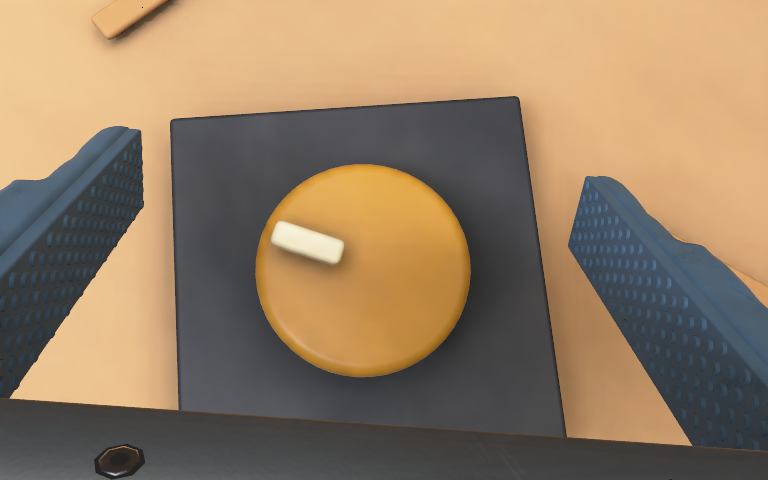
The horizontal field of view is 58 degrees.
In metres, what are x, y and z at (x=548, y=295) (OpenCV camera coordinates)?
(0.062, 0.021, 0.265)

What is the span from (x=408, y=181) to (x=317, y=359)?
0.206 ft

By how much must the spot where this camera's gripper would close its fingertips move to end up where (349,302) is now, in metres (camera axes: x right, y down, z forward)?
(-0.005, 0.034, 0.007)

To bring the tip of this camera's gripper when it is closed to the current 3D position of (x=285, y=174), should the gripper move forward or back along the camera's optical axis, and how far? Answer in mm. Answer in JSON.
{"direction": "forward", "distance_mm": 43}

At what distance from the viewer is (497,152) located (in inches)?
10.10

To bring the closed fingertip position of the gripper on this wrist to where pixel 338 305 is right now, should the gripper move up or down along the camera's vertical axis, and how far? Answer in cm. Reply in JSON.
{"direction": "down", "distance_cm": 3.5}

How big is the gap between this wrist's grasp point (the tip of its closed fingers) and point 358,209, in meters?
0.01

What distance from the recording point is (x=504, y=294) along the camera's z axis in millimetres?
246

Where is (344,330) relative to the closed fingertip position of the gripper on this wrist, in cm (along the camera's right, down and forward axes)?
(-0.6, 4.2, 0.5)

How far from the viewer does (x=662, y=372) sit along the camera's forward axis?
0.496 feet

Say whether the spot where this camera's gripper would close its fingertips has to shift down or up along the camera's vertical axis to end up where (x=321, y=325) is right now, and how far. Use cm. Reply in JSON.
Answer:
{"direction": "down", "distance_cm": 4.1}

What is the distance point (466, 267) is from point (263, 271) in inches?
2.49

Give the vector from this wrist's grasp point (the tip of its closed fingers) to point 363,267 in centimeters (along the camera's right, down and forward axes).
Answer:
(-0.1, 2.3, 0.9)

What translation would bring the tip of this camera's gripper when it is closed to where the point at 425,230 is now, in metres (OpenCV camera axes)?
(0.019, 0.012, 0.013)

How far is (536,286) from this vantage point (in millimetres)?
247

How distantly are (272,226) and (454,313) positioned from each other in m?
0.06

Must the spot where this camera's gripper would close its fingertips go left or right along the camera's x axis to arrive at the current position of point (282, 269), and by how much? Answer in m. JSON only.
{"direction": "left", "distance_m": 0.026}

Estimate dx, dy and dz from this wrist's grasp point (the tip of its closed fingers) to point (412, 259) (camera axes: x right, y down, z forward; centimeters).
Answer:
(1.4, 2.1, 1.0)

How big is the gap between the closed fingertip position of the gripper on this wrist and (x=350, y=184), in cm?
1.6

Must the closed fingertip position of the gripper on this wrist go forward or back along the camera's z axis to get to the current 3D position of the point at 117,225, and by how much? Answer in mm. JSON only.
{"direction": "back", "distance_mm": 26}
